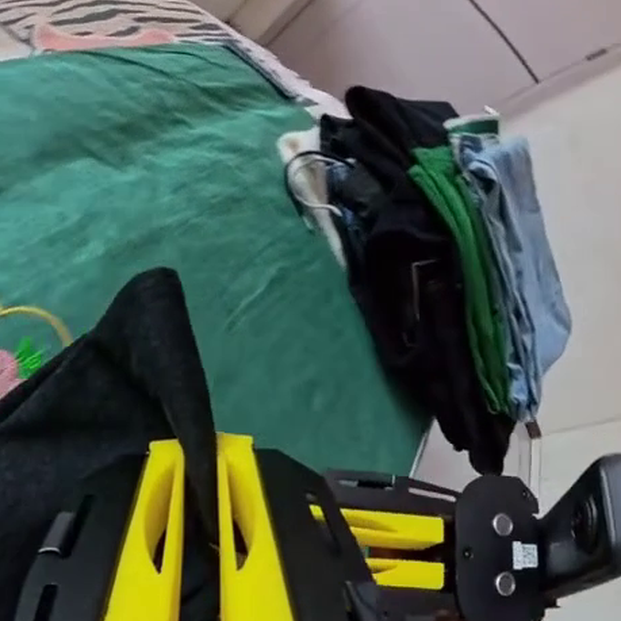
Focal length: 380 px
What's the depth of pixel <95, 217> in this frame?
16 inches, roughly.
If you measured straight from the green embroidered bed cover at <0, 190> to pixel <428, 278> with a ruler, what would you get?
approx 23 inches
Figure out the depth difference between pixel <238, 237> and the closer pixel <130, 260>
About 6 inches further away.
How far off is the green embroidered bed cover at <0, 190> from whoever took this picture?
It's 13 inches away.
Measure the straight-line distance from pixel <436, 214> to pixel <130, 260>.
17 inches or so.
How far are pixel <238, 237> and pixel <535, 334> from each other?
I get 20 inches.
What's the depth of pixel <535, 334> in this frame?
Pixel <535, 334> sits about 24 inches away.
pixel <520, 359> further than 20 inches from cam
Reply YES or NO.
YES.
